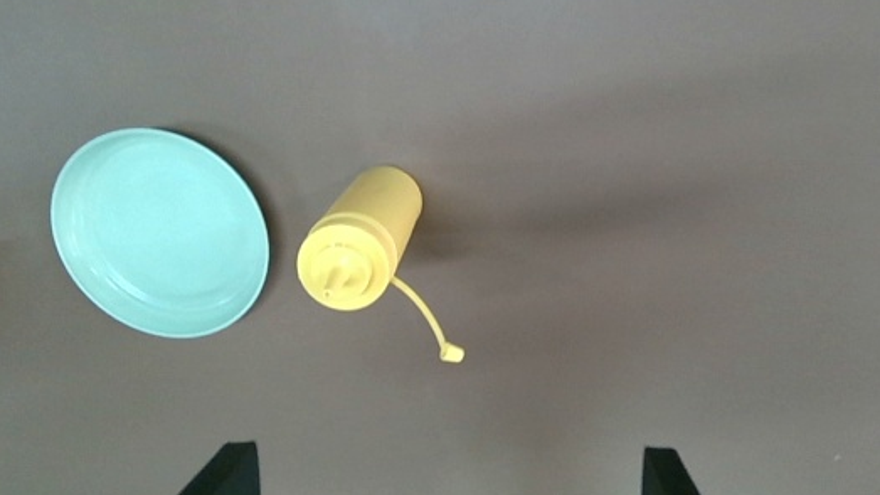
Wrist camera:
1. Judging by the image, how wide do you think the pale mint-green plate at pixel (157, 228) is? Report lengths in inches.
7.8 inches
